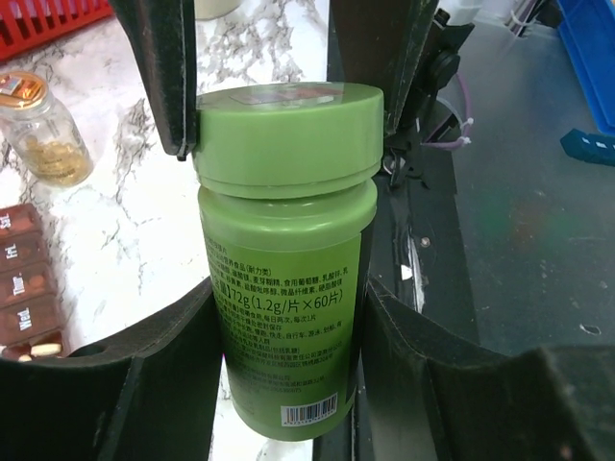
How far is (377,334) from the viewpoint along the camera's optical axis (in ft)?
0.34

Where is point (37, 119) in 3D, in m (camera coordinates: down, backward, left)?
(-0.087, -0.281, 0.206)

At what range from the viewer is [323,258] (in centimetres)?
9.0

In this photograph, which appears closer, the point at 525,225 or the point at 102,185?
the point at 102,185

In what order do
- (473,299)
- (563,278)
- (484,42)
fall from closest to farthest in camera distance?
(473,299) < (563,278) < (484,42)

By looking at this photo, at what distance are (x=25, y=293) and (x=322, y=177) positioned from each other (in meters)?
0.30

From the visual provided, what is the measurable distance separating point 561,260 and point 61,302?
50.6 centimetres

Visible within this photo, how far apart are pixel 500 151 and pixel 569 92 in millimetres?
218

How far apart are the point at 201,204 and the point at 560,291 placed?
0.44 metres

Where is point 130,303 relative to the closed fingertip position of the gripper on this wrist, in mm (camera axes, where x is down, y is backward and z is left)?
(38, -163, 144)

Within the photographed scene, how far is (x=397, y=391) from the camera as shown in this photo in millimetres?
81

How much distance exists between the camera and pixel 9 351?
0.864 ft

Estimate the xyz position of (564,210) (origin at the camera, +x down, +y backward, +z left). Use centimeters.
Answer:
(-3.0, -46.4, -31.7)

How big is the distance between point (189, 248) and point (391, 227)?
0.21m

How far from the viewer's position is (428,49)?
34.4cm

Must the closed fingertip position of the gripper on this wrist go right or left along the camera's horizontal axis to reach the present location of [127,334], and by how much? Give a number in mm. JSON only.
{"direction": "left", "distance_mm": 36}

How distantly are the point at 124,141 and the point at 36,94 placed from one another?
0.11 meters

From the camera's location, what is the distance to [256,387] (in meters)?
0.12

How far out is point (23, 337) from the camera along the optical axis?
0.26 meters

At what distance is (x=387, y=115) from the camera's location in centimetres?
10.1

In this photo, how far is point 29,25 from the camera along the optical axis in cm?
38.4

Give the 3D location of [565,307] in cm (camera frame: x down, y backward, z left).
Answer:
(7.8, -39.8, -27.3)

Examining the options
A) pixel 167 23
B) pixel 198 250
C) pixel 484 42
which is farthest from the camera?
pixel 484 42

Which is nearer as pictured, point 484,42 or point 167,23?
point 167,23

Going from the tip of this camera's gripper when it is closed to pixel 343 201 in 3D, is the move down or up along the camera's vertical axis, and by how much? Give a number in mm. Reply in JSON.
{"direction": "up", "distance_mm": 27}

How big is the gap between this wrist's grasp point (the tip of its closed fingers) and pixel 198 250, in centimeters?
22.0

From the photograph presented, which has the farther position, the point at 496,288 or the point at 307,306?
the point at 496,288
